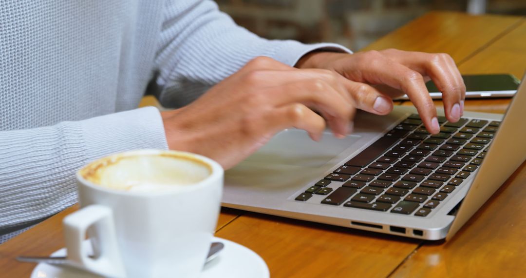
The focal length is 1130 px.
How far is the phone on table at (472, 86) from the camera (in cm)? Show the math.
Edges: (426, 87), (520, 84)
Actual size across the line of sight ≈ 10.7 cm
Size in pixels = √((520 − 426)² + (87 − 84)²) = 94 px
Distance from the camera = focal length × actual size / size in pixels = 1130 × 10.7 / 94 = 128.6 cm
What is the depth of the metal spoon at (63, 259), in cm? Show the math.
Edges: (18, 261), (224, 246)
Actual size across the line of sight ≈ 14.6 cm
Size in pixels = √((224 − 18)² + (261 − 246)²) = 207 px
Distance from the camera = focal length × actual size / size in pixels = 1130 × 14.6 / 207 = 79.7 cm
